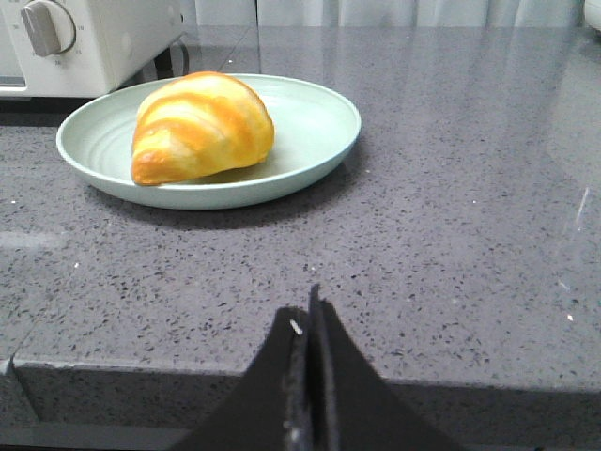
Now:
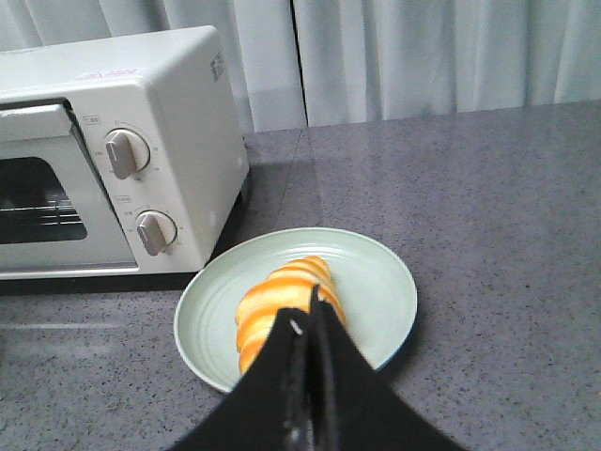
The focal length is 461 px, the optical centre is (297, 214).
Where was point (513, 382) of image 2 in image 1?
[461, 207]
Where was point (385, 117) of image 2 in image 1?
[341, 25]
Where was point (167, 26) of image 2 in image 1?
out of view
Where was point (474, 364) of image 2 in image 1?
[419, 193]
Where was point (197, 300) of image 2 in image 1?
[96, 123]
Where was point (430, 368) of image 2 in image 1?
[368, 195]
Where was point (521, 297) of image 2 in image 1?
[475, 147]
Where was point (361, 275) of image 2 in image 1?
[299, 121]
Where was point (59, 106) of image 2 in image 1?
out of view
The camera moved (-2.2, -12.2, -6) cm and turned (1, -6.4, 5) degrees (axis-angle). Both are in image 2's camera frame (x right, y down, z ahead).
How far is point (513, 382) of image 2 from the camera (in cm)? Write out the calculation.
In image 1: (461, 207)
Lens distortion: small
Without the rotation = (461, 207) rotated by (-1, 6.4, -5) degrees = (521, 198)
Shift in y = 198 - 382 = -184 px
Pixels from centre = 198 - 214 = -16 px
Depth = (focal length × move down - pixels from centre × move ahead) / shift = (461 × (-12.2) - (-16) × (-6)) / (-184) = (-5624.2 - 96) / (-184) = -5720.2 / (-184) = 31.1 cm
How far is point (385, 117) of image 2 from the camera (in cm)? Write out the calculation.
In image 1: (341, 25)
Lens distortion: small
Without the rotation = (341, 25) rotated by (-1, 6.4, -5) degrees = (377, 26)
Shift in y = 26 - 117 = -91 px
Pixels from centre = 26 - 214 = -188 px
Depth = (focal length × move down - pixels from centre × move ahead) / shift = (461 × (-12.2) - (-188) × (-6)) / (-91) = (-5624.2 - 1128) / (-91) = -6752.2 / (-91) = 74.2 cm
